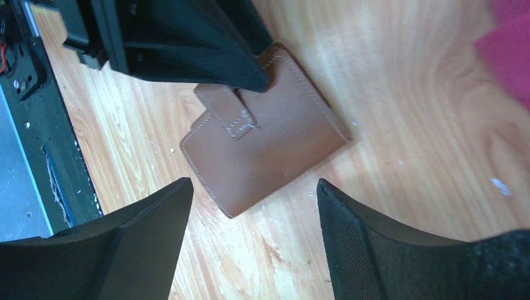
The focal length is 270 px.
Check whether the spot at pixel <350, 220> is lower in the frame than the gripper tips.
Yes.
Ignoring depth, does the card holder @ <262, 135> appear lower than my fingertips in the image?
No.
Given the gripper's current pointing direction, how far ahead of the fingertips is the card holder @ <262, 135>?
Around 38 millimeters to go.
